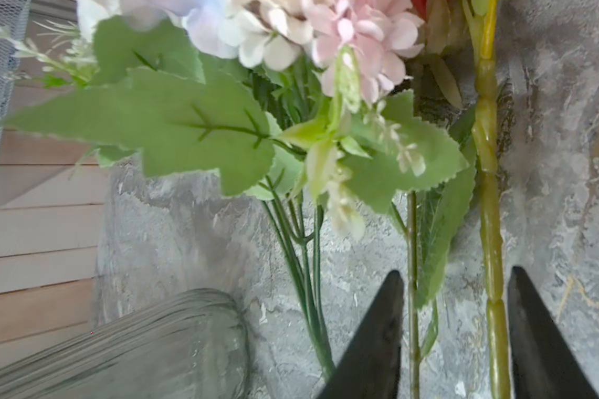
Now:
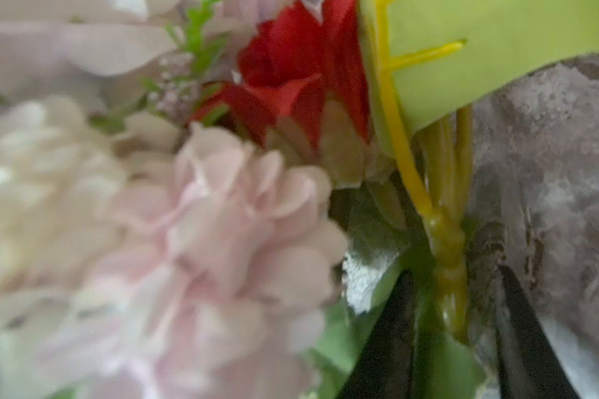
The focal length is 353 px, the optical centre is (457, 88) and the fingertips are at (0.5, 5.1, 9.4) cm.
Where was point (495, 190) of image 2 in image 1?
[505, 64]
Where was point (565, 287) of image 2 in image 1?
[552, 107]
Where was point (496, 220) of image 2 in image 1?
[507, 82]
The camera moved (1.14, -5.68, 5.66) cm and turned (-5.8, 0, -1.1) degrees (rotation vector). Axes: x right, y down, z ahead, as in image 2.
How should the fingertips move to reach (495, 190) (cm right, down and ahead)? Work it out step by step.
Same point in image 1: (505, 64)
Lens distortion: small
Without the rotation = (505, 64) rotated by (5.8, 0, 1.1) degrees = (506, 29)
Disparity in y = 29 - 190 = -161 px
Pixels from centre = 29 - 88 = -59 px
Depth = (focal length * move down - pixels from centre * move ahead) / disparity = (353 * (-5.68) - (-59) * 5.66) / (-161) = (-2005.04 - (-333.94)) / (-161) = -1671.1 / (-161) = 10.4 cm
Right of the camera: about 1.1 cm
Down from the camera: about 2.8 cm
Offset = (right, down, depth) - fingertips = (1.1, 2.8, 10.4) - (0.5, 5.1, 9.4) = (0.6, -2.3, 1.0) cm
Between the fingers? no
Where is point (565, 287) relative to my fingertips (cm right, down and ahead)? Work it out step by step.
Same point in image 1: (552, 107)
Lens distortion: small
Without the rotation = (552, 107) rotated by (5.8, 0, 1.1) degrees = (552, 73)
Disparity in y = 73 - 287 = -214 px
Pixels from centre = 73 - 88 = -15 px
Depth = (focal length * move down - pixels from centre * move ahead) / disparity = (353 * (-5.68) - (-15) * 5.66) / (-214) = (-2005.04 - (-84.9)) / (-214) = -1920.14 / (-214) = 9.0 cm
Right of the camera: about 2.8 cm
Down from the camera: about 4.8 cm
Offset = (right, down, depth) - fingertips = (2.8, 4.8, 9.0) - (0.5, 5.1, 9.4) = (2.3, -0.3, -0.4) cm
Between the fingers? maybe
